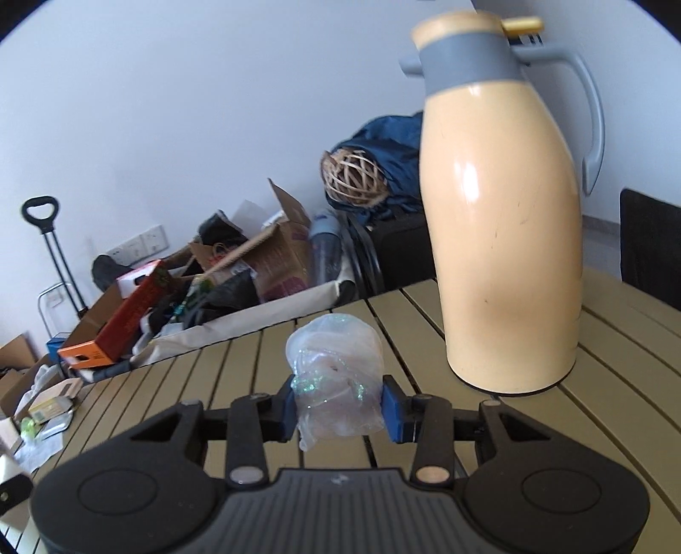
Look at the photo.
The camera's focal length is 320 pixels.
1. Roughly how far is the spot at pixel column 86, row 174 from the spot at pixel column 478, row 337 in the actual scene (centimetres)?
132.2 cm.
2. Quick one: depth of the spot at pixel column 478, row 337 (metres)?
0.244 m.
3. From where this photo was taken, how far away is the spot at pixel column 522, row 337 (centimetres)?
22.0 cm.
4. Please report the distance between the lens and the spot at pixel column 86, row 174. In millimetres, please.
816 mm.
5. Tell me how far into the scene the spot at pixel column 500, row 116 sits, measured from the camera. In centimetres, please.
16.6 cm.
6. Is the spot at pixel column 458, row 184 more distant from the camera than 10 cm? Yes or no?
Yes.
